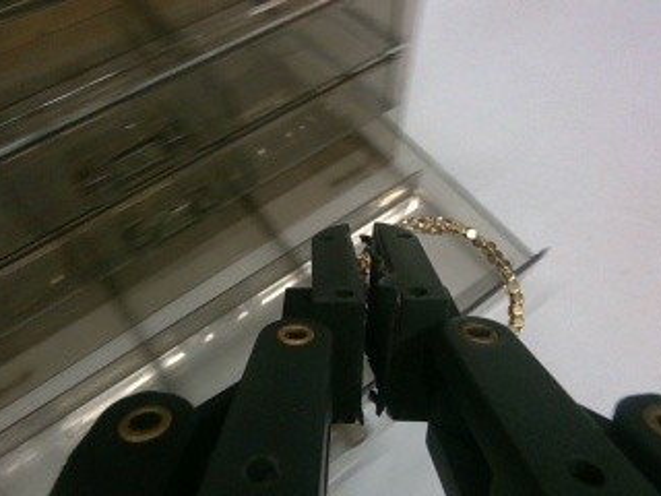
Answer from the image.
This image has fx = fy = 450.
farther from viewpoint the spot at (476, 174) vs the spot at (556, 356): The spot at (476, 174)
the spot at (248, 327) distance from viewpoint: 0.197 m
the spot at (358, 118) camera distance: 0.199 m
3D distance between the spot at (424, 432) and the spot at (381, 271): 0.109 m
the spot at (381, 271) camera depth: 0.093 m
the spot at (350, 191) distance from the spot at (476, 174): 0.068 m
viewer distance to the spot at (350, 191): 0.232 m
